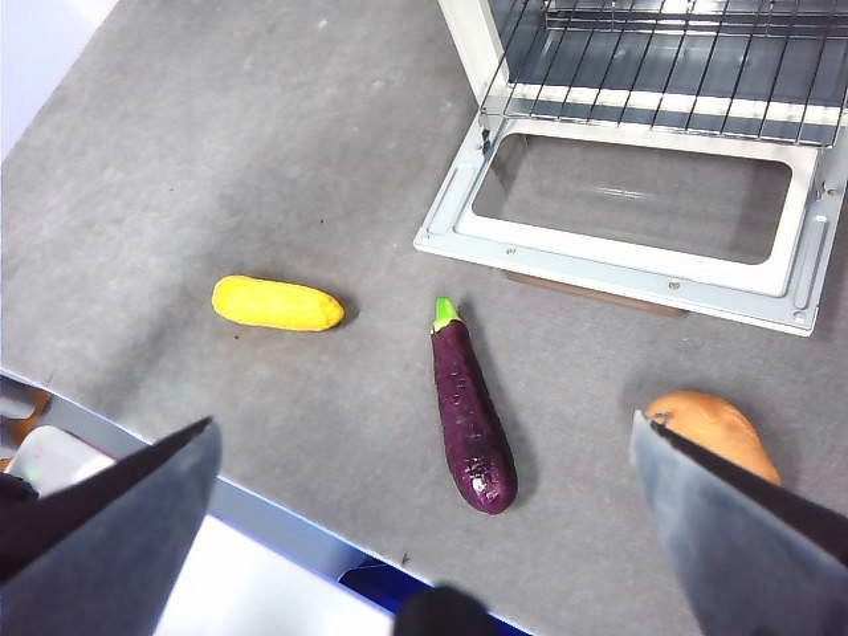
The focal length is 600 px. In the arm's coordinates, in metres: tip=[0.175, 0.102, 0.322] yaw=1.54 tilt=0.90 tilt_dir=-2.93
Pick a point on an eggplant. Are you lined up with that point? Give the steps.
Eggplant: at (471, 414)
Where the gripper would land if it went straight down: (563, 570)
Offset right in the picture ~ -0.052 m
Offset up in the picture ~ 0.099 m
Picture right, in the arm's axes = (cos(yaw), sin(yaw)) = (cos(1.54), sin(1.54)) = (0.031, 1.000)
Picture up, in the arm's axes = (-sin(yaw), cos(yaw)) = (-1.000, 0.031)
Move = offset right * picture right + offset up * picture up = -0.052 * (0.031, 1.000) + 0.099 * (-1.000, 0.031) = (-0.101, -0.049) m
Target = tip + move = (0.175, 0.102) + (-0.101, -0.049) = (0.074, 0.053) m
Length of the move = sqrt((-0.101)**2 + (-0.049)**2) = 0.112 m
Lined up (within 0.02 m)? 0.112 >= 0.02, so no
